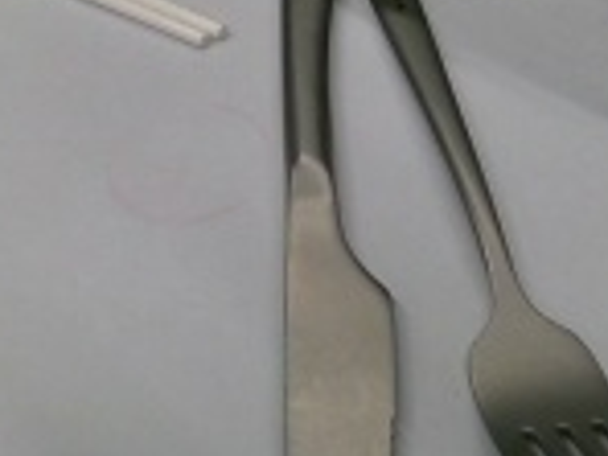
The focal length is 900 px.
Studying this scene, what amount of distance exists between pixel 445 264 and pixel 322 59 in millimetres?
69

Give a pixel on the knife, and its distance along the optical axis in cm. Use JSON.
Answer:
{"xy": [338, 355], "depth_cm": 17.5}

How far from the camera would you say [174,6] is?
251 mm

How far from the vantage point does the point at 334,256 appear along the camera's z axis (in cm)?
19.0

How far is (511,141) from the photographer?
0.688ft

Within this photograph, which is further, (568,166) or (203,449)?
(568,166)

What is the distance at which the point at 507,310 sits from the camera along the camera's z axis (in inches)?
7.08

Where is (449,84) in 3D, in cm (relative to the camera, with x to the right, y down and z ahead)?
(3.4, -3.5, 22.4)

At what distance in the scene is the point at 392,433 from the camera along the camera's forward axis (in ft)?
0.539

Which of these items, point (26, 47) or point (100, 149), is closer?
point (100, 149)

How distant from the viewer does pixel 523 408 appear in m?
0.167

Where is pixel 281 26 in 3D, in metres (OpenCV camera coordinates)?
(-0.007, -0.054, 0.239)

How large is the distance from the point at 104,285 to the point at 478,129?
3.64 inches

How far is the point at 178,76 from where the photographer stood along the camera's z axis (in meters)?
0.231

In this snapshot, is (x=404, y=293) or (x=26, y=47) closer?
(x=404, y=293)

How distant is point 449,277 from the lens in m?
0.186

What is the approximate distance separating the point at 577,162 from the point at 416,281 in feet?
0.157

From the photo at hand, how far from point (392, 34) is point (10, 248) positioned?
0.363ft
